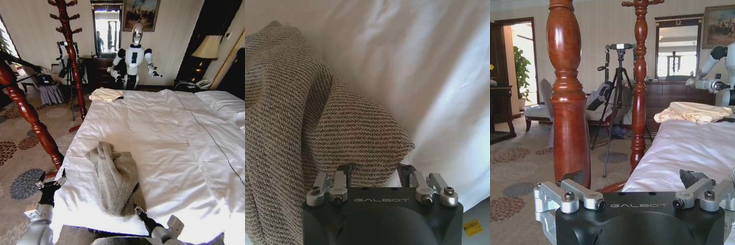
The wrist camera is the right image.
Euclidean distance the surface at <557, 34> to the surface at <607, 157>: 1.66 m.
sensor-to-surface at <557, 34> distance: 0.47 m.
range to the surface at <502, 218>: 1.37 m.
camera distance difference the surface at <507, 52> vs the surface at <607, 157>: 2.57 m.
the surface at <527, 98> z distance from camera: 5.55 m.
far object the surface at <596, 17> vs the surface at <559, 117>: The surface at <596, 17>.
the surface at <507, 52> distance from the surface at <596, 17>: 2.17 m.
